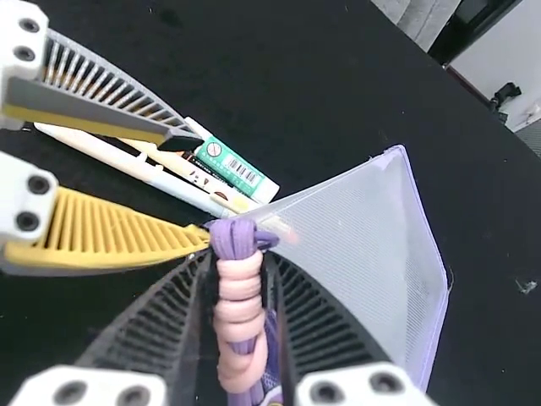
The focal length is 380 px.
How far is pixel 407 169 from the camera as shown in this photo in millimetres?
332

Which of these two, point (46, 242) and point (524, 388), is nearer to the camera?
point (46, 242)

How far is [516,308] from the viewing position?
0.314 metres

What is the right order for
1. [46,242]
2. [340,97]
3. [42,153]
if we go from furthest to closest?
[340,97] > [42,153] > [46,242]

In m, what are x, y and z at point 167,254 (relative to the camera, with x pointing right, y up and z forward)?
(-0.037, -0.017, 0.128)

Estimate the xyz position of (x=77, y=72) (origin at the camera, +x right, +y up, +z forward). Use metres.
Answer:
(-0.065, 0.043, 0.125)

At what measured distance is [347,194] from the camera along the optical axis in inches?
11.31

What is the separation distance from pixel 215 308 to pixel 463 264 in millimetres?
262

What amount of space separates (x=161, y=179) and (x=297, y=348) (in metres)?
0.180

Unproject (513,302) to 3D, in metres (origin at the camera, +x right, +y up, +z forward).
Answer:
(0.195, -0.081, 0.315)

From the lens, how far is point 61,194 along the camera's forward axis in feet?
0.371

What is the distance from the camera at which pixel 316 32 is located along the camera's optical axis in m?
0.347

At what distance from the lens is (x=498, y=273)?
1.053 ft

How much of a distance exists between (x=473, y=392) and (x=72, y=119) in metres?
0.302

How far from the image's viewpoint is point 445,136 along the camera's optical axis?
0.362 m

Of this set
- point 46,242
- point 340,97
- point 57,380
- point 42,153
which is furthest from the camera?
point 340,97

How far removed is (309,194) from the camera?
0.281 meters

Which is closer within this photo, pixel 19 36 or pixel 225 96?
pixel 19 36

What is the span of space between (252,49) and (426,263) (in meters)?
0.222

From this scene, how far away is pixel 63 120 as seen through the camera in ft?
0.435

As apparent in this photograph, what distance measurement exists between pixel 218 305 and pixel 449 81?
14.69 inches

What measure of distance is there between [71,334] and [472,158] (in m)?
0.354
